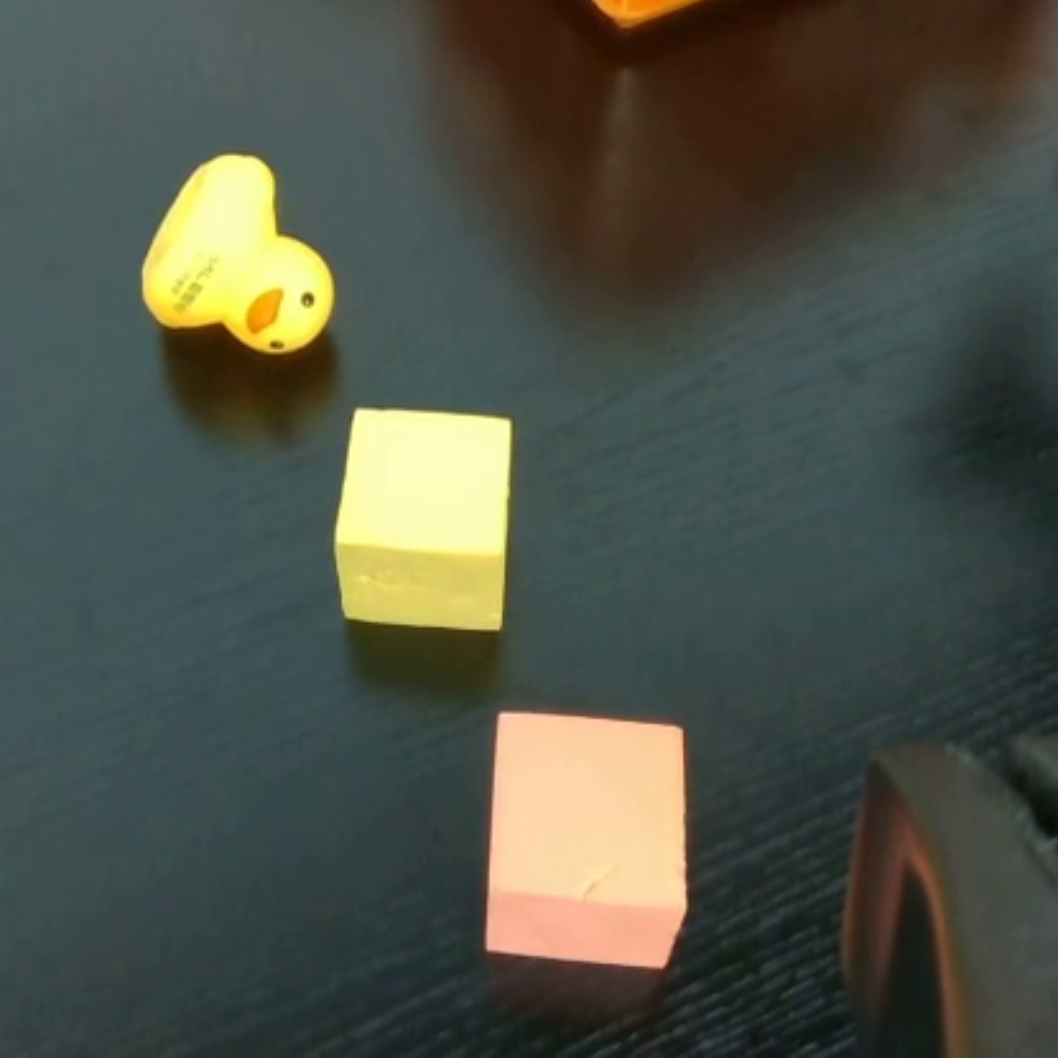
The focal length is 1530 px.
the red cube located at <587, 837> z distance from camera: 29.9 centimetres
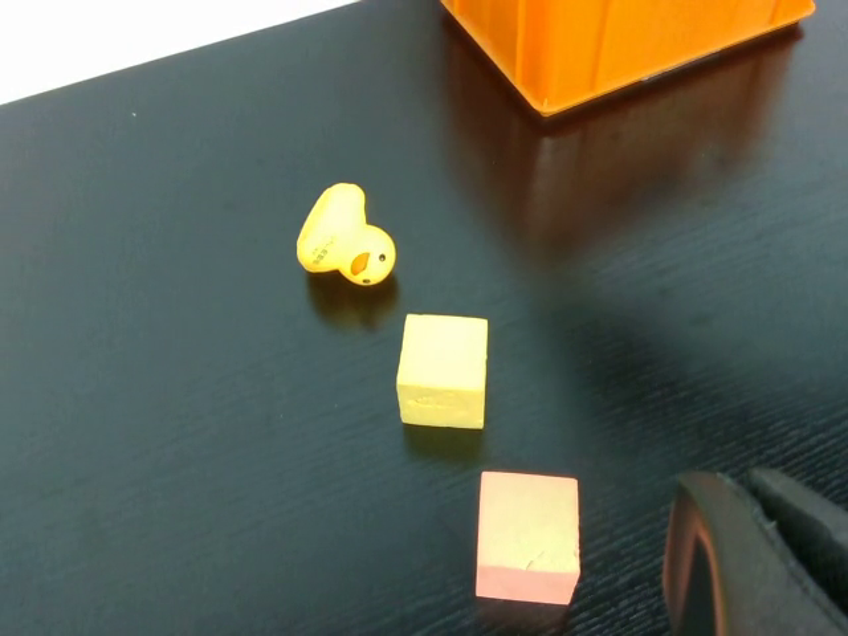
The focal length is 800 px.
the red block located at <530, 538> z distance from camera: 29.9 centimetres
